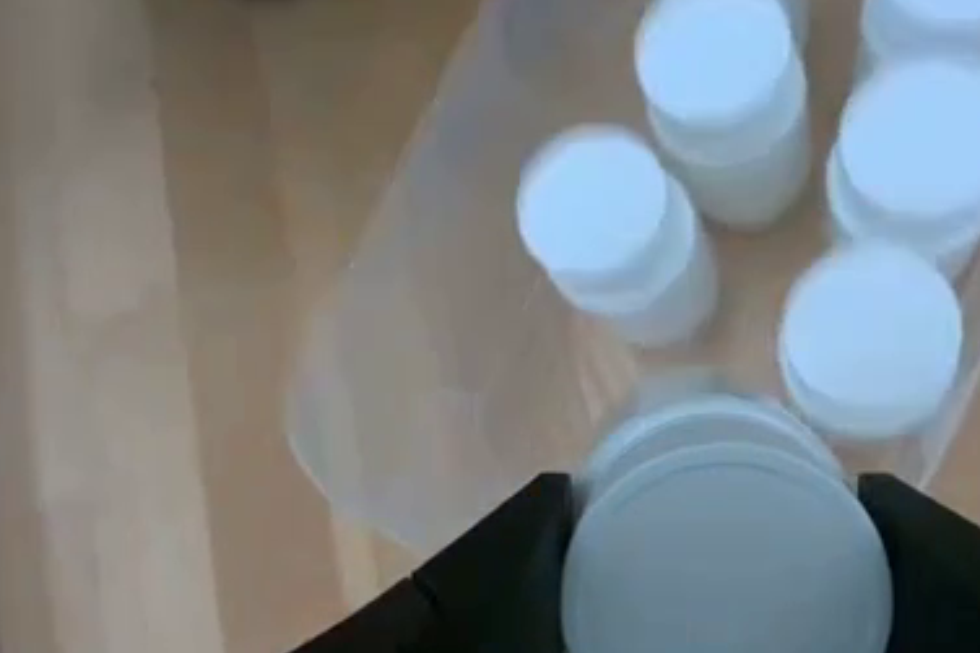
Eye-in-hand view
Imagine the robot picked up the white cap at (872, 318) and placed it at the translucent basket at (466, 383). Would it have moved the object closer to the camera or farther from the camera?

farther

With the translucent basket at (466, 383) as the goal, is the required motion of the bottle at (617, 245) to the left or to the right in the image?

left

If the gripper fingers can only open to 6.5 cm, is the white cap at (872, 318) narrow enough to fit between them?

Yep

